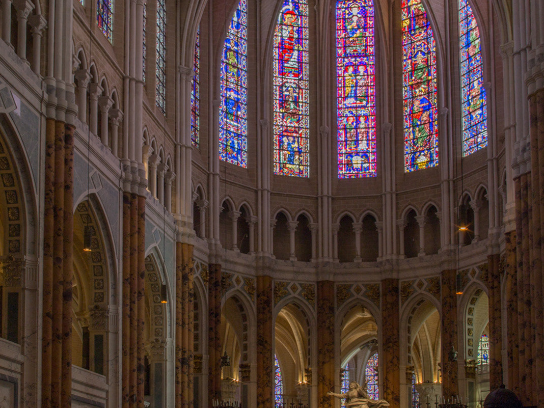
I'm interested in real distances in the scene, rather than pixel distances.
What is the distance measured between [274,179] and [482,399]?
10068mm

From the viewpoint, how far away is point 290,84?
39.0m

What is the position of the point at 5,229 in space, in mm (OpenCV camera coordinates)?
(-5035, 491, 20504)

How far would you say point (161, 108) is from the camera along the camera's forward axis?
31818 mm

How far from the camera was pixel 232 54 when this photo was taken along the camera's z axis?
3770 cm

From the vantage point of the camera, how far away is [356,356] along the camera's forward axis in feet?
165

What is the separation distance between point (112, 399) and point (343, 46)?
60.6 ft

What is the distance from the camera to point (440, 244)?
35.6 meters

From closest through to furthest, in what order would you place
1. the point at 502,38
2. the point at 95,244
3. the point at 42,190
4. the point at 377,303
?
1. the point at 42,190
2. the point at 95,244
3. the point at 502,38
4. the point at 377,303

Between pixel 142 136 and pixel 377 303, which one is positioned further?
pixel 377 303

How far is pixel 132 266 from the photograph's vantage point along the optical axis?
1039 inches

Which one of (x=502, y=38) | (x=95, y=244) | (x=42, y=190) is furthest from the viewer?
(x=502, y=38)

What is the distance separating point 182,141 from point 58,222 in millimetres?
11770

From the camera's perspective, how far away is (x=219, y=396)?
32.9m

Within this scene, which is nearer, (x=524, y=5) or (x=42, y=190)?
(x=42, y=190)

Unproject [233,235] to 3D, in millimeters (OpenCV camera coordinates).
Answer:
(-1261, 1017, 35796)

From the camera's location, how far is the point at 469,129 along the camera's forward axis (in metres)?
35.6

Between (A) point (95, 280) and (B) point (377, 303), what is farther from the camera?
(B) point (377, 303)

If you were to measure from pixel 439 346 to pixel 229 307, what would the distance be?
26.6 ft

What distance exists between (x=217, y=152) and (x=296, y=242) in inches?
179

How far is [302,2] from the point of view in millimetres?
39488

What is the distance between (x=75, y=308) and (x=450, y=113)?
1423cm

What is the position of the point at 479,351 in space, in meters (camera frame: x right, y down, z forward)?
(7.20, 5.11, 38.26)
